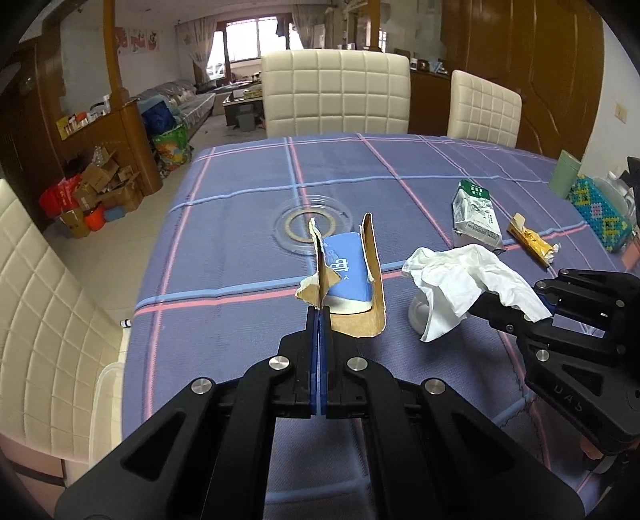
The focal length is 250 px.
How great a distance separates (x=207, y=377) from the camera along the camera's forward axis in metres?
0.15

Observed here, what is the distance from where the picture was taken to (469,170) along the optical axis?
1.283 feet

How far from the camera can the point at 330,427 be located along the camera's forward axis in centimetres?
13.4

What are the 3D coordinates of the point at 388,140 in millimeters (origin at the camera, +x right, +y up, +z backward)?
(143, 241, -458)

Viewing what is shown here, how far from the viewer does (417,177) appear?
0.35 metres

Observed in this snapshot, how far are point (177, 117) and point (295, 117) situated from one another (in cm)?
238.8

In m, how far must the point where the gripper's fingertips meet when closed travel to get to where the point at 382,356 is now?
0.07

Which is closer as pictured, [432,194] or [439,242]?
[439,242]

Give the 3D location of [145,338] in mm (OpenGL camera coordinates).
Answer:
(-154, -72, -171)

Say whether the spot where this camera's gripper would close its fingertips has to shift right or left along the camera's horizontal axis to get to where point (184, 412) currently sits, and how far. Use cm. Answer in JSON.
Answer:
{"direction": "left", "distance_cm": 3.8}

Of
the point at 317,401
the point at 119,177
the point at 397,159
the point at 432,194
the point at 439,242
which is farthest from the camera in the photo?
the point at 119,177

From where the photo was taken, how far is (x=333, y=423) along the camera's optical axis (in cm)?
13.6

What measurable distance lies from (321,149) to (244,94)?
3036mm

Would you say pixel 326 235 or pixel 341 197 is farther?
pixel 341 197

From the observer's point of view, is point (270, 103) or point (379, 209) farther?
point (270, 103)

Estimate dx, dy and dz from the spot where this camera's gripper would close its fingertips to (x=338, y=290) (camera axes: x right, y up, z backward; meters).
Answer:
(0.011, 0.016, -0.008)

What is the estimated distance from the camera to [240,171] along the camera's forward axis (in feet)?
1.19

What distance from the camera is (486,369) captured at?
152 millimetres

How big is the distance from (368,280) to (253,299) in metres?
0.11

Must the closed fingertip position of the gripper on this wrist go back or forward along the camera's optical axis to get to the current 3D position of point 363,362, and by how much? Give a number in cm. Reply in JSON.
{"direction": "back", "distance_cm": 5.2}

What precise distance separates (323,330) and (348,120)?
0.61 metres

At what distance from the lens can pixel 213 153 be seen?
0.43m

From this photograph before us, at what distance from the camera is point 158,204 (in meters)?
1.66

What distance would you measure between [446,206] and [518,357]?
0.22 metres

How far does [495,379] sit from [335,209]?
24.6 cm

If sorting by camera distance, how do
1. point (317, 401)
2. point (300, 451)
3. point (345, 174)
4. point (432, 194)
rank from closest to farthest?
point (317, 401) → point (300, 451) → point (432, 194) → point (345, 174)

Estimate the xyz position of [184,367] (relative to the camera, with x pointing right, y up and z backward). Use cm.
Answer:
(-10.5, -8.6, -15.8)
